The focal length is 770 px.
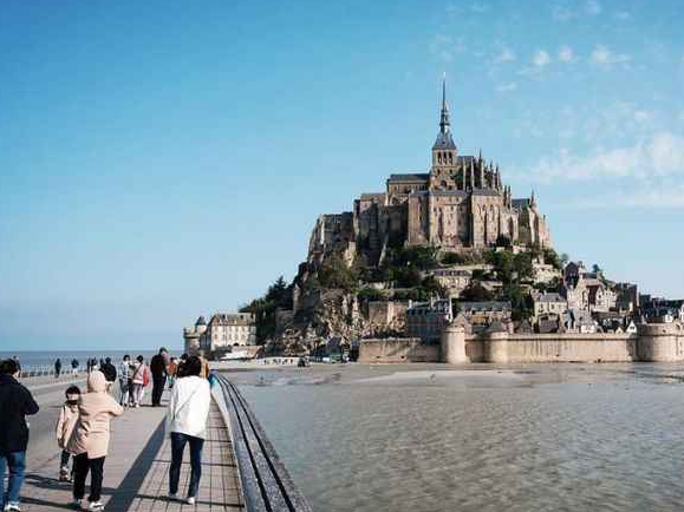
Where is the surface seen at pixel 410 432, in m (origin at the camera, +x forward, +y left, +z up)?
(20.53, -1.83, -4.71)

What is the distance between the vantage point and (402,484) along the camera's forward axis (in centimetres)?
1335

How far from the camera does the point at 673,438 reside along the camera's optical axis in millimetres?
19663

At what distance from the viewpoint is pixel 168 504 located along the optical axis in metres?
8.21

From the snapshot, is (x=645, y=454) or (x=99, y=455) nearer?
(x=99, y=455)

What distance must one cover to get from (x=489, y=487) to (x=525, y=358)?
183 feet

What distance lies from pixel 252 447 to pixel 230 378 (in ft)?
124

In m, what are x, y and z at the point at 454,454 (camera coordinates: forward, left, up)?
(16.73, -2.45, -4.34)

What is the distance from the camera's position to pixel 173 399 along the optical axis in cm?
851

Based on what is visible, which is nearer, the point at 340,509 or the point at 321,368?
the point at 340,509

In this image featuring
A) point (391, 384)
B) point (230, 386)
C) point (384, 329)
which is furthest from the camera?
point (384, 329)

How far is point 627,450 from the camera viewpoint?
1753 cm

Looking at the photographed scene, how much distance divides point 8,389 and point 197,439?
1.96 meters

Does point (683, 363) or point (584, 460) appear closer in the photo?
point (584, 460)

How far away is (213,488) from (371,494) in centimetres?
414

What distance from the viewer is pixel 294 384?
43.5 meters

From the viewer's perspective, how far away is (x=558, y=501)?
1215 centimetres

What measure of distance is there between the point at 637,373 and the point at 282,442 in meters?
38.8

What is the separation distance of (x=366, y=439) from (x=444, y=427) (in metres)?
3.55

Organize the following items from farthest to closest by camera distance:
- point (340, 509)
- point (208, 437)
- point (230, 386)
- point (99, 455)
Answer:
1. point (230, 386)
2. point (208, 437)
3. point (340, 509)
4. point (99, 455)

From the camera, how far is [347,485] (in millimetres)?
13183

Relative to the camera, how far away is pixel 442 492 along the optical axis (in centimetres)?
1275

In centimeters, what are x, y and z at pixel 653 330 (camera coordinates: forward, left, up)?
(6623, -2735, -661)
